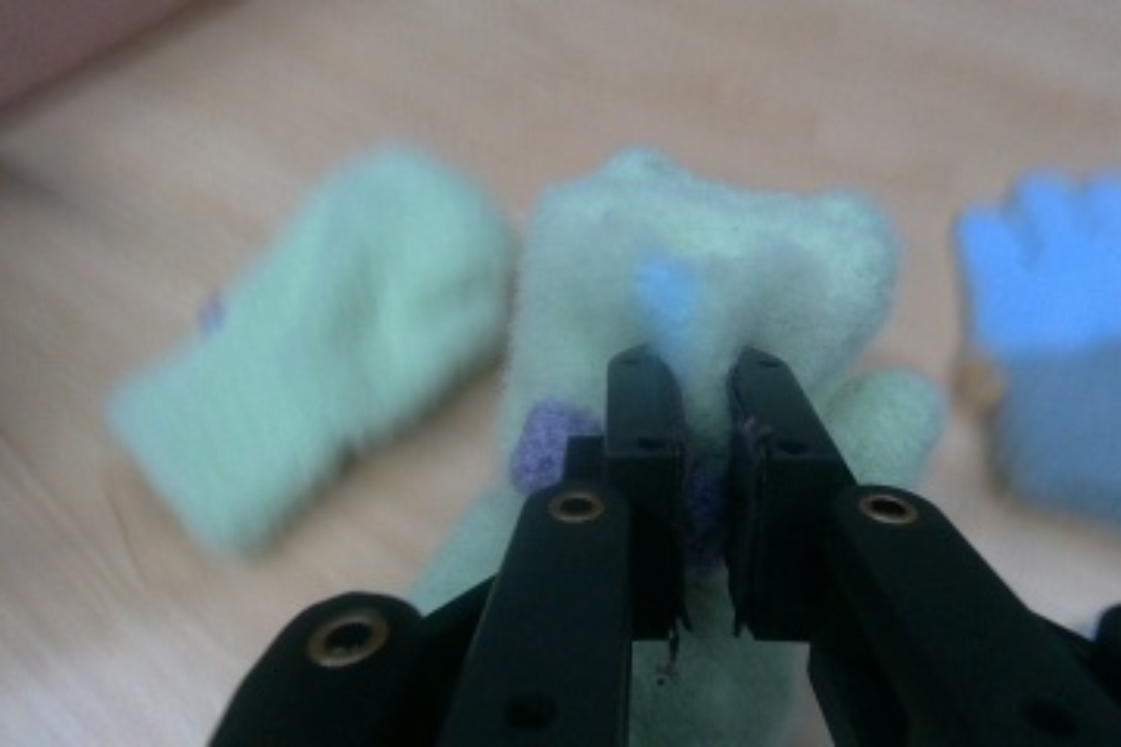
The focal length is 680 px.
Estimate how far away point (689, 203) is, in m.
0.111
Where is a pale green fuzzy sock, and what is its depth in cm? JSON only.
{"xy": [362, 315], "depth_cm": 17.0}
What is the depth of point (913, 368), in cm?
19.0
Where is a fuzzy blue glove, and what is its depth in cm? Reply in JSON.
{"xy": [1113, 287], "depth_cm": 19.5}
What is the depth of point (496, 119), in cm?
24.8
